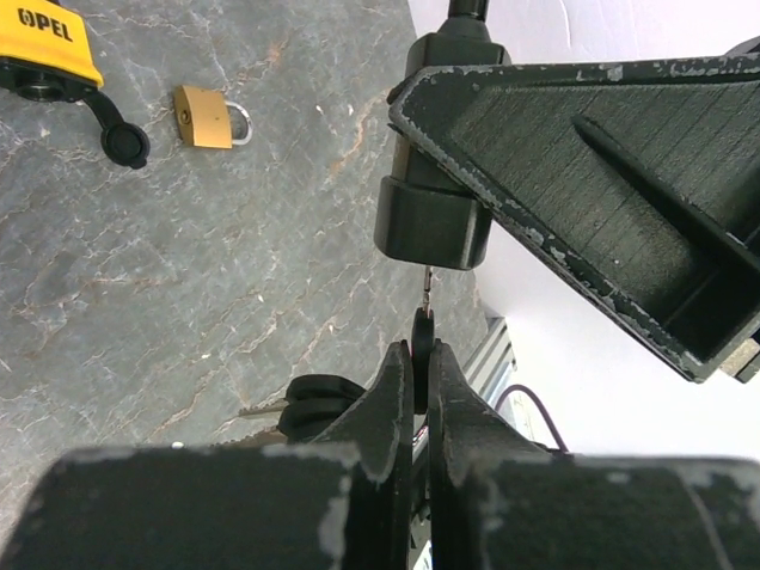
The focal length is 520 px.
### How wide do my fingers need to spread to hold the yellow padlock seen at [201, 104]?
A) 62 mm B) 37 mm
B

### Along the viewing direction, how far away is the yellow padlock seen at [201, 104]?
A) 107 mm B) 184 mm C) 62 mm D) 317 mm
D

